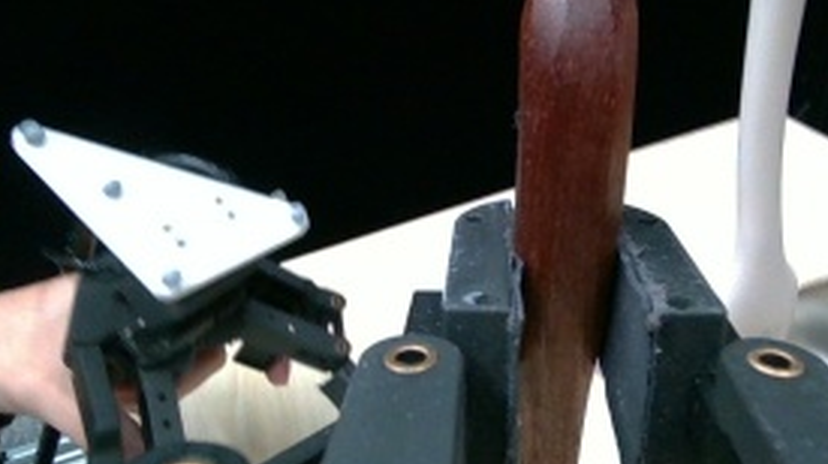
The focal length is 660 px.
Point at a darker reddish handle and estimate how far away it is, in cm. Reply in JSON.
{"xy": [576, 76], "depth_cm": 7.5}
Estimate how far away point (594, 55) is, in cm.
7.4
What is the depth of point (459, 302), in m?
0.074
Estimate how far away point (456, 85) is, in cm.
114.2
